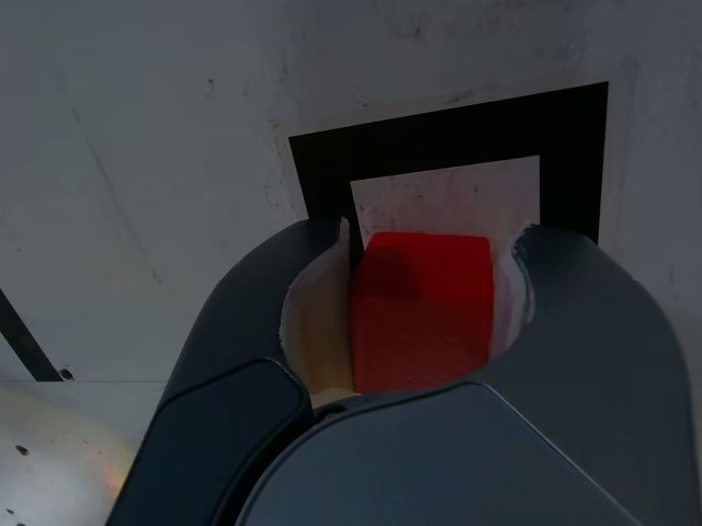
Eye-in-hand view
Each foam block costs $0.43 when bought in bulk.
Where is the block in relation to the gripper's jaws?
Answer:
Between the two jaws
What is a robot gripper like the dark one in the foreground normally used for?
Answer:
It is used for grasping, holding and moving objects.
Does the point at [145, 378] sit beyond the 50cm mark from the camera? Reply YES or NO.
Answer:
NO
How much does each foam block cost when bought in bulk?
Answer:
Each foam block costs $0.43 when bought in bulk.
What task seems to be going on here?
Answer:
The gripper seems to be picking up or placing a red block by a black outline marked on the white surface.
The red cube @ [420, 310] — depth? Tell me briefly.
Answer:
Roughly 11.7cm from the viewpoint.
